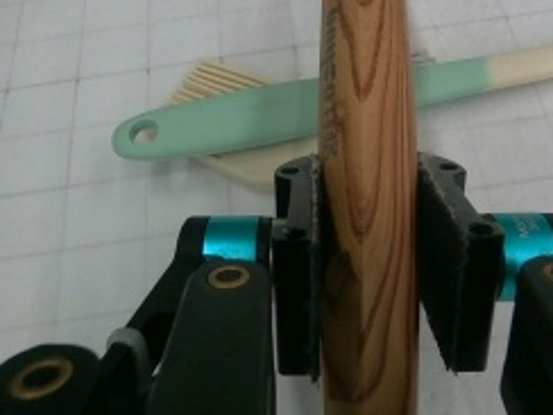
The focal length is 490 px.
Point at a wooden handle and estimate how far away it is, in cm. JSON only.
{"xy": [366, 125], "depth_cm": 8.3}
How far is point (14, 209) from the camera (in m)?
0.142
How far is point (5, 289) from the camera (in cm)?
13.2
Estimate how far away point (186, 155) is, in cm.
13.0
